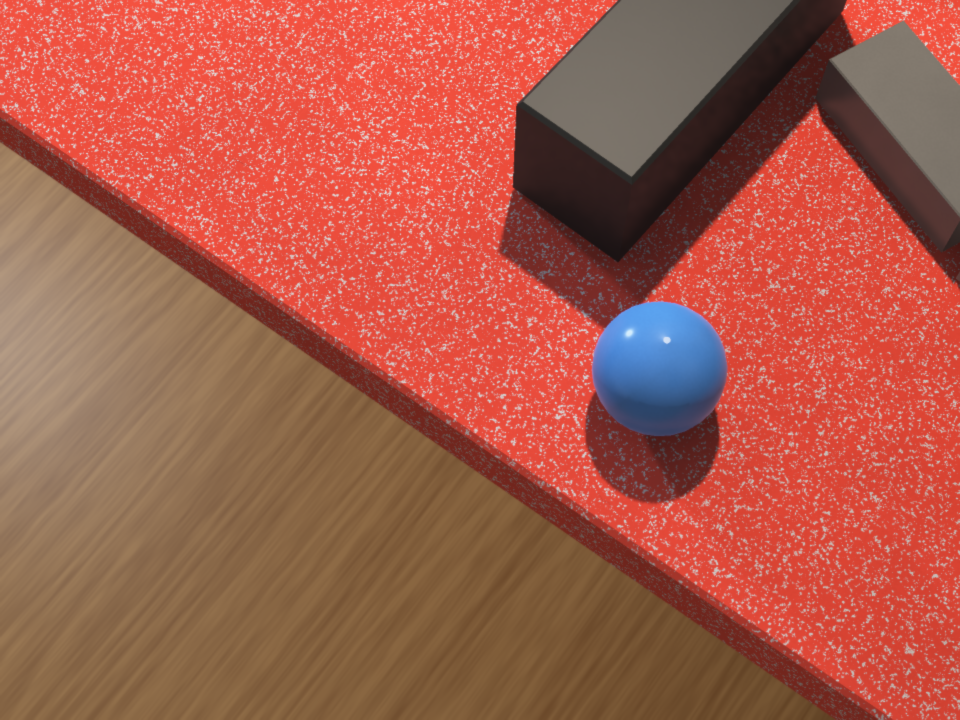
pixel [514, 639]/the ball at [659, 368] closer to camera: the ball at [659, 368]
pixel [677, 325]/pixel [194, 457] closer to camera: pixel [677, 325]
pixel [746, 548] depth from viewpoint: 49.6 cm
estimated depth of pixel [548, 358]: 52.3 cm
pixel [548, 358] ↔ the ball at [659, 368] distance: 5.6 cm
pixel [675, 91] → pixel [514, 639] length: 98.3 cm
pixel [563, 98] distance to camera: 50.1 cm
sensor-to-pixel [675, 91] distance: 50.2 cm
